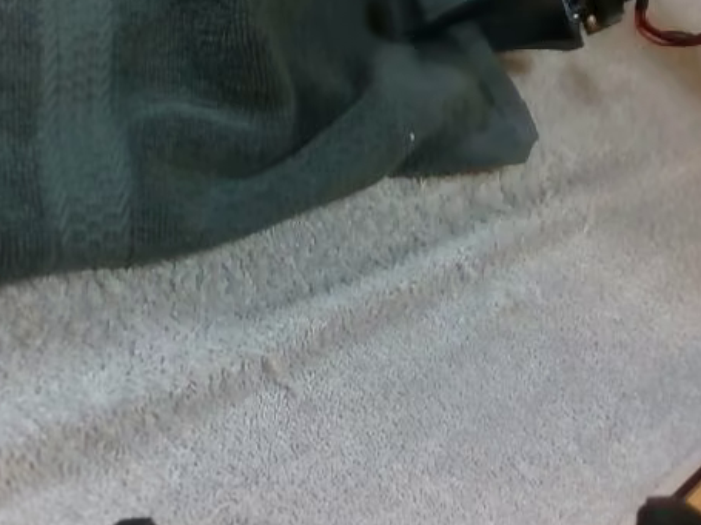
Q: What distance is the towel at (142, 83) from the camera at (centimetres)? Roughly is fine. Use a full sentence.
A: The towel at (142, 83) has a depth from the camera of 34cm.
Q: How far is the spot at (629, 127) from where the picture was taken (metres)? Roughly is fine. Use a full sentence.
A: The spot at (629, 127) appears at a camera distance of 0.48m.
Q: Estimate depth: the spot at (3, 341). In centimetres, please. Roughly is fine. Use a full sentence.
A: The camera is separated from the spot at (3, 341) by 29cm.
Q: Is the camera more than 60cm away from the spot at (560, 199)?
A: No
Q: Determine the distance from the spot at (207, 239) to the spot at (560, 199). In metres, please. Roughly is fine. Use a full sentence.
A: Measured in 3D, the distance from the spot at (207, 239) to the spot at (560, 199) is 0.18m.
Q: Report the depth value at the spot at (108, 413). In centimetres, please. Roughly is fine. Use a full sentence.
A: The distance between the lens and the spot at (108, 413) is 30cm.
